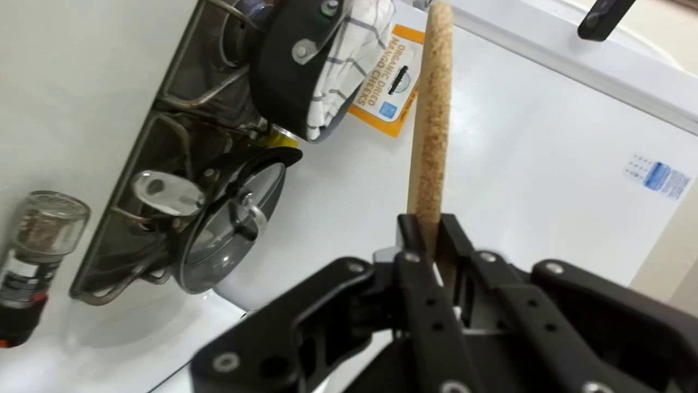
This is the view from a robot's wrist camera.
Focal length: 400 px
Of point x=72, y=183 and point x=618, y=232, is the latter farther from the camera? yes
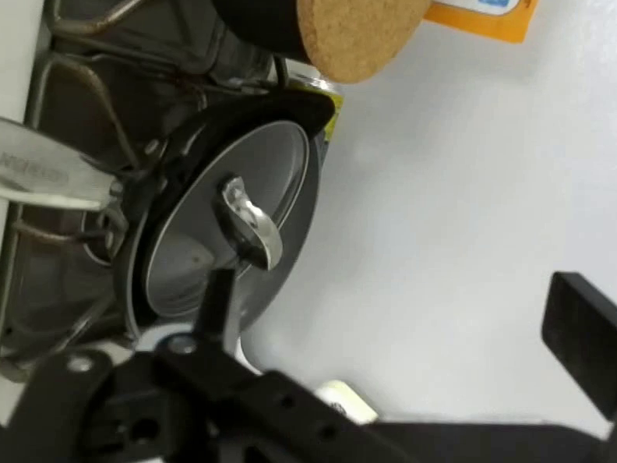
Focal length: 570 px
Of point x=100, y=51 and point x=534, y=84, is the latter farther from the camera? yes
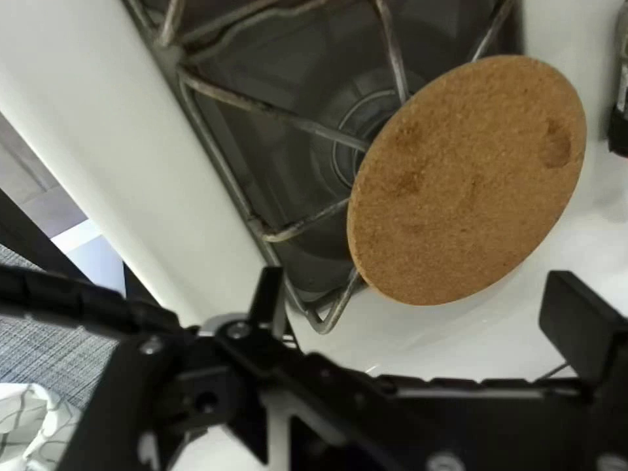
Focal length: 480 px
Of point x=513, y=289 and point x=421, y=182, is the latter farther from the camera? no
